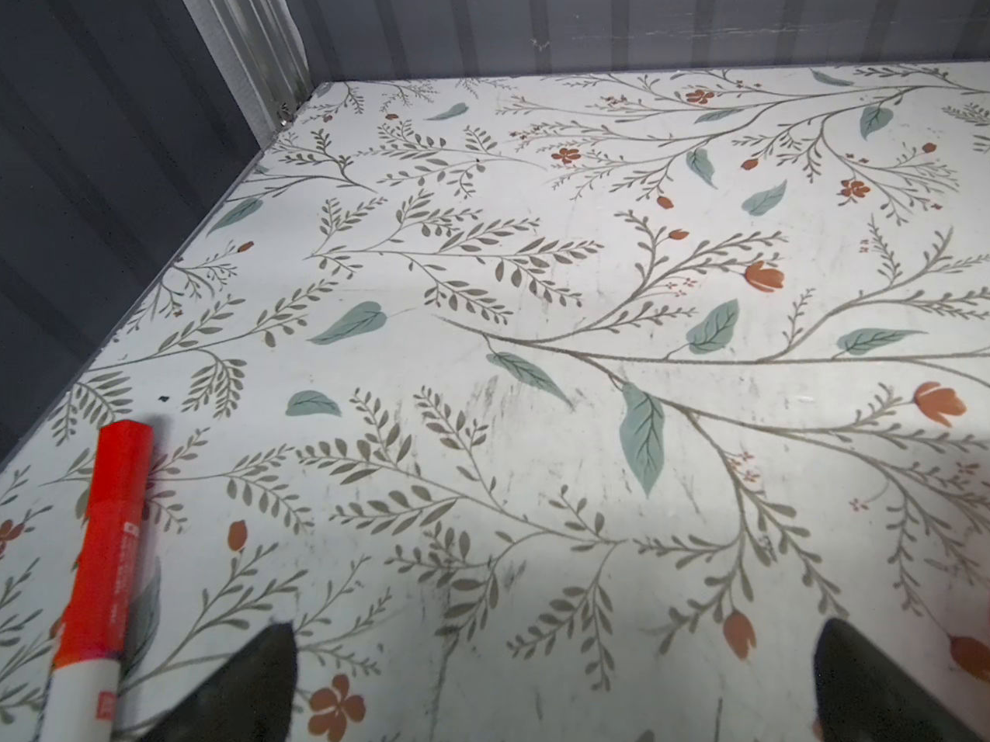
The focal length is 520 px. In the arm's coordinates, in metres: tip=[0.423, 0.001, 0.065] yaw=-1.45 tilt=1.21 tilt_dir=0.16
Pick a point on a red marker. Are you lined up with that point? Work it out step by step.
Red marker: pixel (73, 736)
Going straight down, the gripper lands at: (569, 714)
Error right in the picture ≈ -0.120 m
Error up in the picture ≈ -0.004 m
Picture right, in the arm's axes = (cos(yaw), sin(yaw)) = (cos(-1.45), sin(-1.45)) = (0.121, -0.993)
Picture up, in the arm's axes = (-sin(yaw), cos(yaw)) = (0.993, 0.121)
Move = error right · picture right + error up · picture up = -0.120 · (0.121, -0.993) + (-0.004) · (0.993, 0.121) = (-0.018, 0.119) m
Goal = tip + move = (0.423, 0.001) + (-0.018, 0.119) = (0.405, 0.120) m
Length of the move = √((-0.018)² + 0.119²) = 0.120 m
Lined up (within 0.02 m)? 0.120 ≥ 0.02, so no
